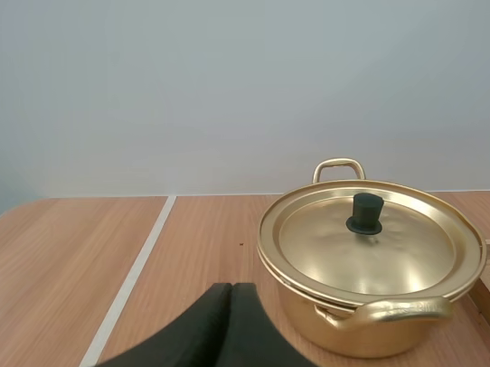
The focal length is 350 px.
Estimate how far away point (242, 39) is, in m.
0.39
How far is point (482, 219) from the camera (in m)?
0.42
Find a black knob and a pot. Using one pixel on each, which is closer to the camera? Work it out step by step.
Black knob: pixel (367, 213), depth ~ 26.0 cm
Pot: pixel (372, 334), depth ~ 23.3 cm
Compare the depths: 23.3 < 26.0
Closer to the camera: pot
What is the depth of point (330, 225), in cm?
27.8
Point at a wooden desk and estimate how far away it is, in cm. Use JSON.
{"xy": [65, 266], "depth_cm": 36.1}
